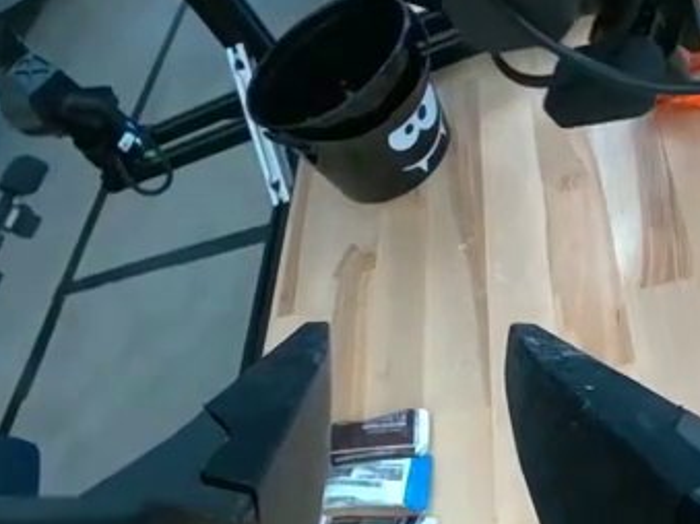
Find the depth of the point at (104, 258). Answer in metres. Number only. 2.44
If I'm looking through this camera, how far away is the point at (248, 91), in metres? Number only. 0.54
Is the point at (93, 199) at less than 1 m from the camera? Reply YES or NO. NO
Of the point at (659, 120) and the point at (133, 38), which has the smaller depth? point at (659, 120)
distance from camera to the point at (244, 225), in metres? Number only. 2.10
What's the camera depth reading for the point at (422, 135), in metres? Number only. 0.52
How long would a straight line from the point at (422, 135) to the point at (93, 199) be, in metres? Number only. 2.50
